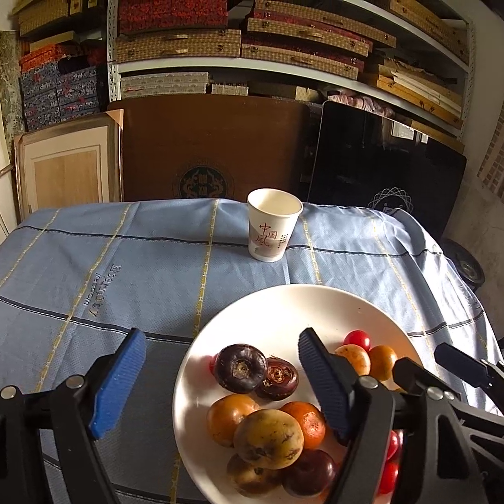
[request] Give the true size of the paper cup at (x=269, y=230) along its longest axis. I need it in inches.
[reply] 4.0
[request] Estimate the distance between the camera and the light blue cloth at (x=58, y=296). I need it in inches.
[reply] 11.0
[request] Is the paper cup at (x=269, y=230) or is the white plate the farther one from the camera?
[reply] paper cup
